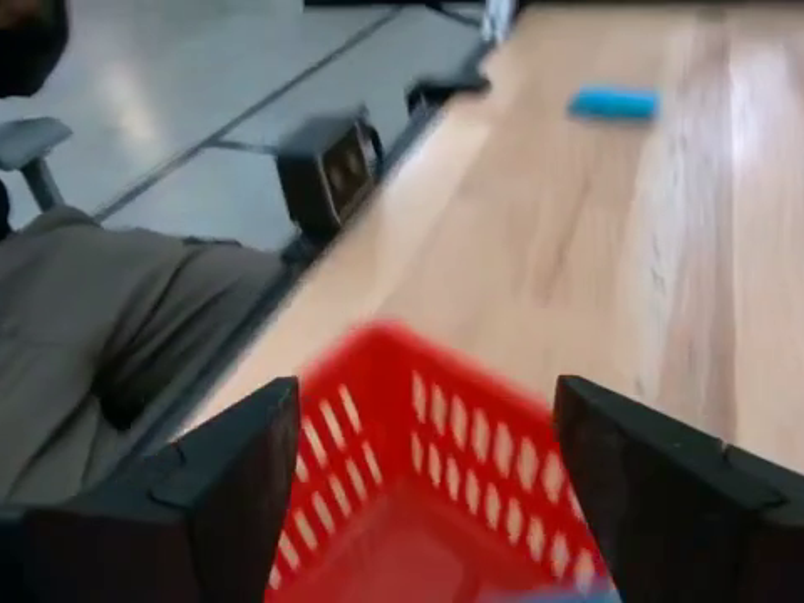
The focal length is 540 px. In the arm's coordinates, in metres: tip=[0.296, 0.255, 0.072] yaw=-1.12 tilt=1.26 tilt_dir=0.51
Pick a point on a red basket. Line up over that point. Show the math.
Red basket: pixel (436, 518)
Going straight down, the gripper lands at: (453, 567)
Offset right in the image ≈ -0.004 m
Offset up in the image ≈ 0.015 m
Image right, in the arm's axes = (cos(yaw), sin(yaw)) = (cos(-1.12), sin(-1.12)) = (0.436, -0.900)
Image up, in the arm's axes = (-sin(yaw), cos(yaw)) = (0.900, 0.436)
Move = offset right · image right + offset up · image up = -0.004 · (0.436, -0.900) + 0.015 · (0.900, 0.436) = (0.012, 0.010) m
Target = tip + move = (0.296, 0.255) + (0.012, 0.010) = (0.308, 0.265) m
Length of the move = √(0.012² + 0.010²) = 0.016 m
Already lined up (within 0.02 m)? 0.016 < 0.02, so yes
